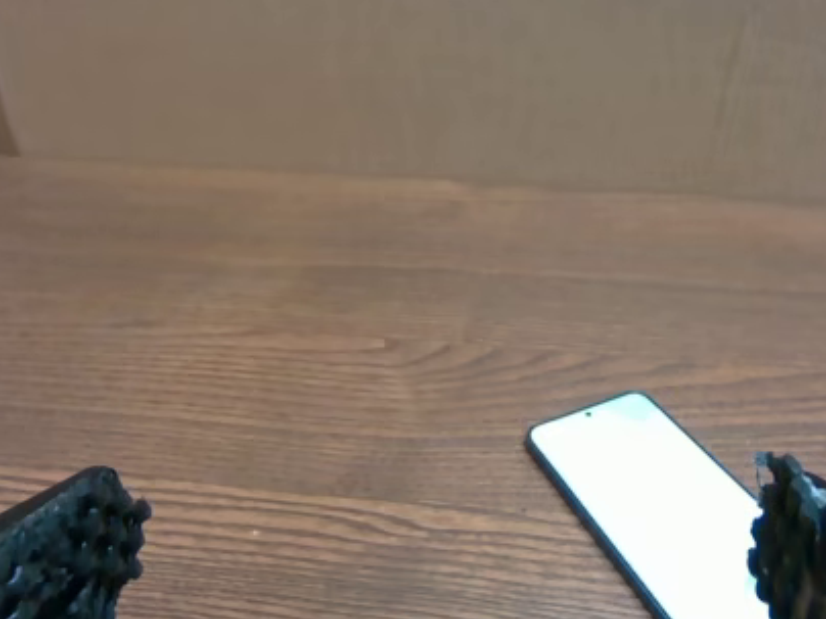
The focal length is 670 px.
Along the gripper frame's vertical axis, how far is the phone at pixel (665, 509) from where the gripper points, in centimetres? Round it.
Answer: down: 16 centimetres
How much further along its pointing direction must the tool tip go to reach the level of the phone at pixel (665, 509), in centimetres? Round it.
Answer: 15 centimetres
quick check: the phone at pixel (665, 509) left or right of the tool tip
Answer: right
